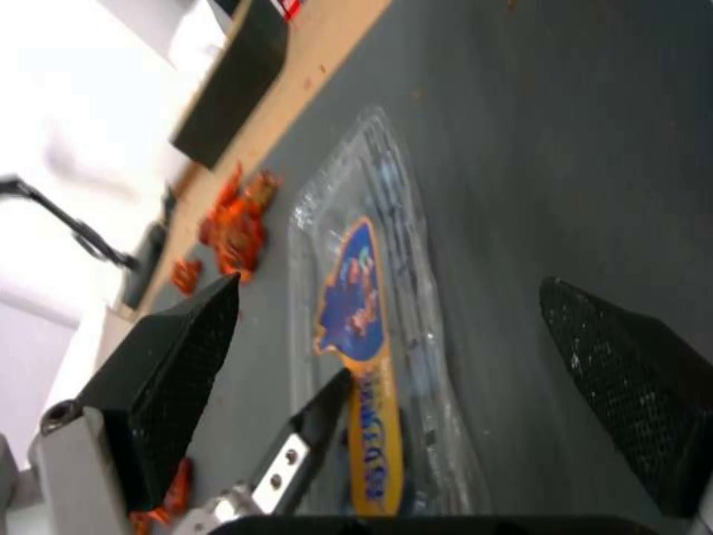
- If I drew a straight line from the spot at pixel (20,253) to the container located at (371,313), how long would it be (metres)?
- 1.141 metres
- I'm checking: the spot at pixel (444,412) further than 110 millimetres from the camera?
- yes
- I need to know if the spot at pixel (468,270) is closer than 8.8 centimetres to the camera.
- no
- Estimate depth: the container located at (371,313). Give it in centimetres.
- 23.4 centimetres
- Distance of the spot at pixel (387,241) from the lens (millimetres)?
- 249 millimetres
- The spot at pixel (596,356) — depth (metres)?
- 0.094 metres
